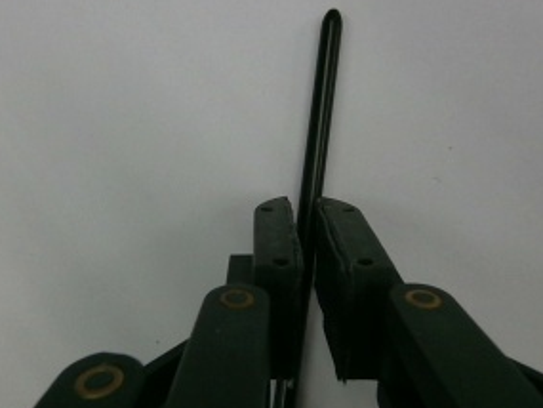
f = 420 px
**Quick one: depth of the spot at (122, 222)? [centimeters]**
About 11.1 cm.

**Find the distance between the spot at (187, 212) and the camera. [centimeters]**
About 11.1 cm.

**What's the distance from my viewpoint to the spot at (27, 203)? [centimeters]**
About 11.2 cm.

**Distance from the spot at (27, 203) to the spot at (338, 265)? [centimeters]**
About 8.8 cm.

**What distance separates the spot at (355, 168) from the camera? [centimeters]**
About 11.2 cm.

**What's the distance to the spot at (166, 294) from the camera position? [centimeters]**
About 10.9 cm.

